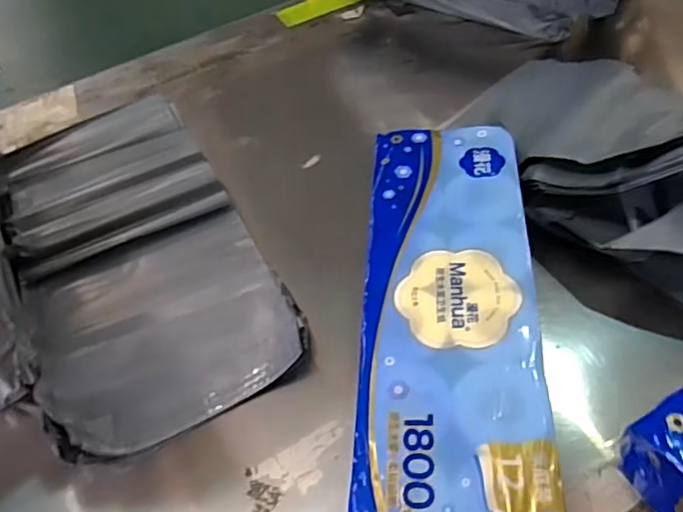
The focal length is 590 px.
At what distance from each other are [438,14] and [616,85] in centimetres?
46.8

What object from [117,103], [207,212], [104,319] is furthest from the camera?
[117,103]

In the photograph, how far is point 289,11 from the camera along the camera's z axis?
139.0cm

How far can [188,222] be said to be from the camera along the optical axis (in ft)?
3.23

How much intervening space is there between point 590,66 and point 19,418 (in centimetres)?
109.9

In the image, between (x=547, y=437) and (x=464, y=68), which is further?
(x=464, y=68)

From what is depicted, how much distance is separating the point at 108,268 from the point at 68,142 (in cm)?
37.1

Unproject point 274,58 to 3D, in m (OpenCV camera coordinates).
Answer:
(-0.148, -0.439, 1.319)

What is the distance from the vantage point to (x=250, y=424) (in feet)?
2.47

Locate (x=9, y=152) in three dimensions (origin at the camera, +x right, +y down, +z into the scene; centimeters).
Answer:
(-64.6, -20.2, 117.6)

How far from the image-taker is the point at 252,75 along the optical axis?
4.237ft

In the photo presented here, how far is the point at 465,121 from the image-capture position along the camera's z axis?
1.08 m

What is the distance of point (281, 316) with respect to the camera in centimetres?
83.2

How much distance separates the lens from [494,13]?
1.22 m

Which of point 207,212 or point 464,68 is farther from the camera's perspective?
point 464,68

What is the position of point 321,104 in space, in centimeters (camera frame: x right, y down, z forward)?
(-4.7, -35.9, 139.7)

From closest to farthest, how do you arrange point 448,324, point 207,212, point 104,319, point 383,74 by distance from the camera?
point 448,324
point 104,319
point 207,212
point 383,74

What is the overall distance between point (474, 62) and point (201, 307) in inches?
34.36

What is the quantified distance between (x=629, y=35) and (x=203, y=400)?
1208 mm

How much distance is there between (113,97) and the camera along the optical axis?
1272 mm

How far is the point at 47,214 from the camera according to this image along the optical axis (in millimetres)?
1018

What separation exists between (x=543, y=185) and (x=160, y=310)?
60.4 centimetres

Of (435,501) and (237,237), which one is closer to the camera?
(435,501)
